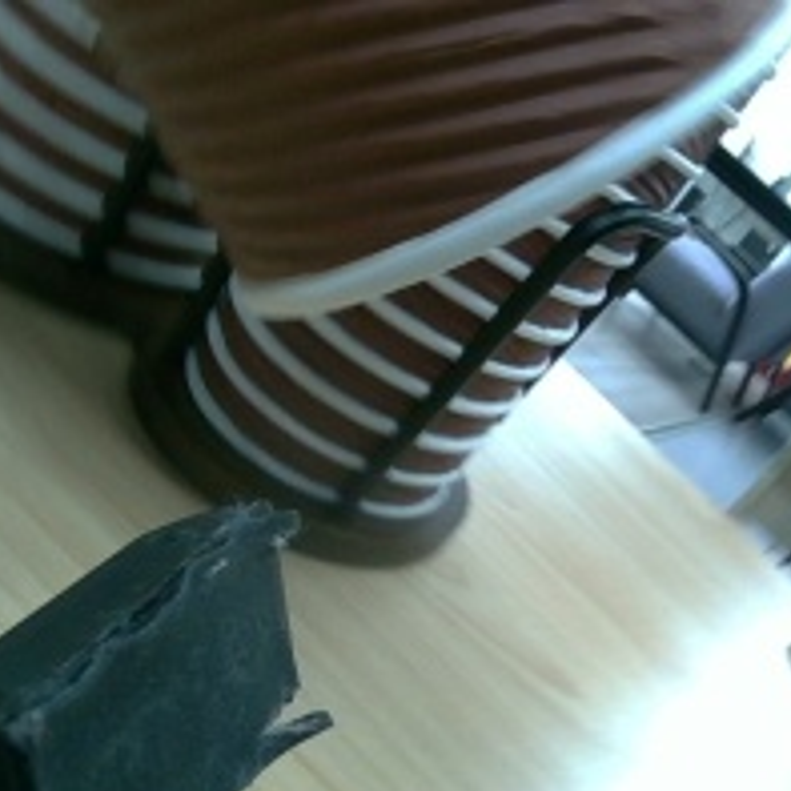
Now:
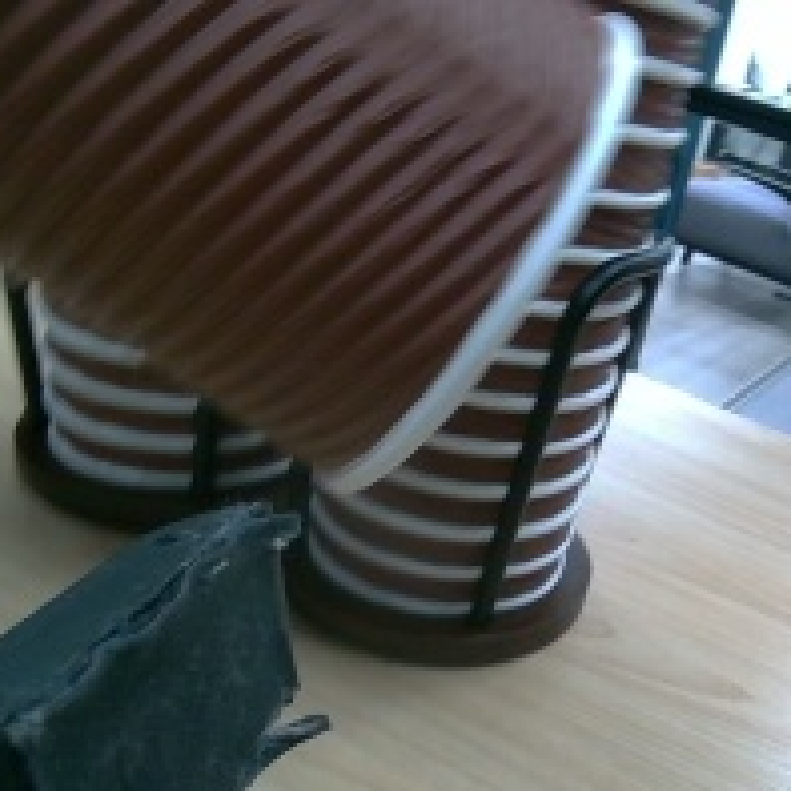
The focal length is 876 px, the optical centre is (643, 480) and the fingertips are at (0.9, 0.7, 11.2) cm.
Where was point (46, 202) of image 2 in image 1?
out of view
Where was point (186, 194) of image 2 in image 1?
out of view
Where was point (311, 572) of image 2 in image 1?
[184, 397]
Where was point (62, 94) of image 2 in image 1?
out of view
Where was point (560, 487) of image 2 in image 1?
[479, 412]
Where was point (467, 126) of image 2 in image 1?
out of view
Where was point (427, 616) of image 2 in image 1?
[288, 486]
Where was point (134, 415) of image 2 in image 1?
[46, 146]
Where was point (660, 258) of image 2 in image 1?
[668, 225]
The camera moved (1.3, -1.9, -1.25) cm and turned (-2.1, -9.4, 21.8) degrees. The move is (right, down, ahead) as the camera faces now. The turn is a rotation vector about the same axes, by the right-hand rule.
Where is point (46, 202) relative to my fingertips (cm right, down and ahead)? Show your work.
Same point in image 1: out of view, so can't triangulate
Depth by eye ≈ 10.3 cm
Right of the camera = (x − centre x) × depth / focal length = (46 − 643) × 10.3 / 876 = -7.0 cm
Down from the camera = (y − centre y) × depth / focal length = (202 − 480) × 10.3 / 876 = -3.3 cm
Offset = (right, down, depth) − fingertips = (-7.0, -3.3, 10.3) − (0.9, 0.7, 11.2) = (-7.9, -4.0, -0.9) cm
Between the fingers? no
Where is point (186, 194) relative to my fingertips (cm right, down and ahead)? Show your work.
Same point in image 1: out of view, so can't triangulate
Depth by eye ≈ 10.2 cm
Right of the camera = (x − centre x) × depth / focal length = (186 − 643) × 10.2 / 876 = -5.3 cm
Down from the camera = (y − centre y) × depth / focal length = (194 − 480) × 10.2 / 876 = -3.3 cm
Offset = (right, down, depth) − fingertips = (-5.3, -3.3, 10.2) − (0.9, 0.7, 11.2) = (-6.2, -4.0, -1.0) cm
Between the fingers? no
